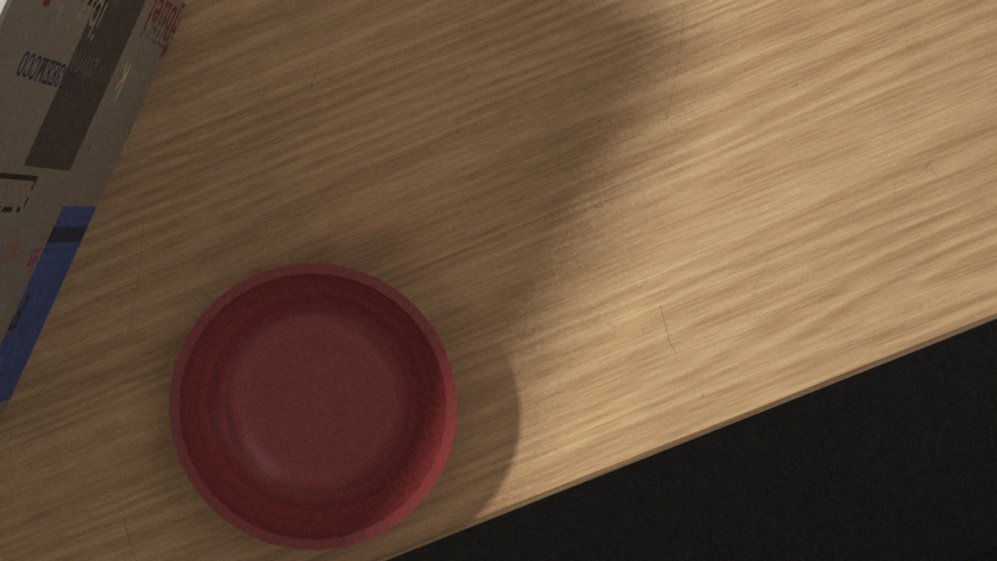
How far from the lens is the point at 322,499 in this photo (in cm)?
50.2

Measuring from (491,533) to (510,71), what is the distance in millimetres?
661

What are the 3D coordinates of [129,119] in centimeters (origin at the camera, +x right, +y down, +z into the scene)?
(-10.8, -4.7, 49.7)

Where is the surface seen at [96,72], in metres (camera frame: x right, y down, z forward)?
(-0.104, -0.054, 0.440)

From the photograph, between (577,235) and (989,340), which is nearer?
(577,235)

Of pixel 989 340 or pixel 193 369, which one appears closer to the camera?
pixel 193 369

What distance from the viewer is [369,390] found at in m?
0.51

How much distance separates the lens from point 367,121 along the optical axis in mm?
506

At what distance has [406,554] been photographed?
1.13m

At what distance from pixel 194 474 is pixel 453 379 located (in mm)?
80

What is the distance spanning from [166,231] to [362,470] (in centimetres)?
9.3

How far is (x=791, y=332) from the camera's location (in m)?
0.51

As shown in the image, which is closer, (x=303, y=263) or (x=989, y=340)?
(x=303, y=263)

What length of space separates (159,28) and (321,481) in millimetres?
141

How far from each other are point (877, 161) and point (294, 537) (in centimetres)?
20.5

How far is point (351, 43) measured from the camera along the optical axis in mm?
505

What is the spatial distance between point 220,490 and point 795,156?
7.72 inches

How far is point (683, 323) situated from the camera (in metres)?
0.51

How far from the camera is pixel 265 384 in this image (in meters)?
0.51

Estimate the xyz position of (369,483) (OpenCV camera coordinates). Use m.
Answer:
(-0.038, 0.060, 0.502)

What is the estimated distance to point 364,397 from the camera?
19.88 inches
